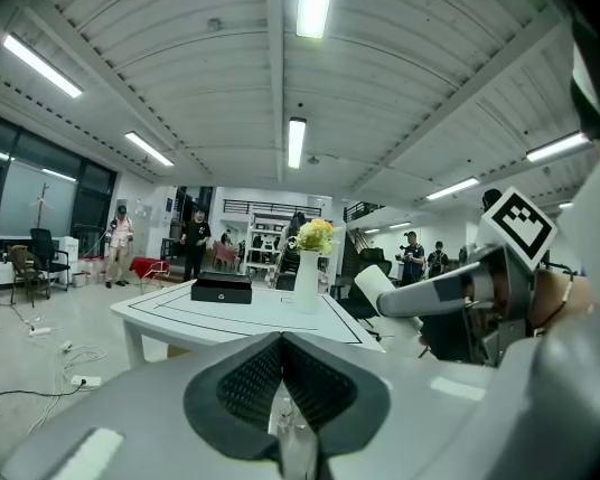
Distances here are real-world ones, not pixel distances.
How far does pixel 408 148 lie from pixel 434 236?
3.801 metres

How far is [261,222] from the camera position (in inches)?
156.13

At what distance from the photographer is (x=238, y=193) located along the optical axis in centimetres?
533.9

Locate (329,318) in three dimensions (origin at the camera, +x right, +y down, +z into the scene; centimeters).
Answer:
(11.1, 28.3, 57.4)

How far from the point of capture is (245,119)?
216.9 centimetres

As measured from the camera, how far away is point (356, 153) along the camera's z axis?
292.6cm

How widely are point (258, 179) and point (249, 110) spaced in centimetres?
234.5

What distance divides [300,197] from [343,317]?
5150 mm

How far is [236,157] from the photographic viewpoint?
128.94 inches

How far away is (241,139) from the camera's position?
267.4 centimetres

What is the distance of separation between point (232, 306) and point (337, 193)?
4.361m

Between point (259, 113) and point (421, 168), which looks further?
point (421, 168)

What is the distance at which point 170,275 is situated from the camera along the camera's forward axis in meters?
3.296

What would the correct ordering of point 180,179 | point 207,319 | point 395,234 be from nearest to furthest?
point 207,319 < point 180,179 < point 395,234

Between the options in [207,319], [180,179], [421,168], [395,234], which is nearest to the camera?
[207,319]

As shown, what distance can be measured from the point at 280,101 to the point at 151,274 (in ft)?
9.191

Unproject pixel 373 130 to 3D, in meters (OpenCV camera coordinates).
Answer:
(1.112, -1.646, 2.239)

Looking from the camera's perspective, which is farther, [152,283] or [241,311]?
[152,283]

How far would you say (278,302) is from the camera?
2.265ft

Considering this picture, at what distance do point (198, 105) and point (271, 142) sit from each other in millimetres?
1336

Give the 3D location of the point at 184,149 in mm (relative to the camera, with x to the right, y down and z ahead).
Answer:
(-2266, -1874, 2743)

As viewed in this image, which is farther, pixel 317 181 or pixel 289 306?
pixel 317 181

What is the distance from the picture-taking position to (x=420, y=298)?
0.114m
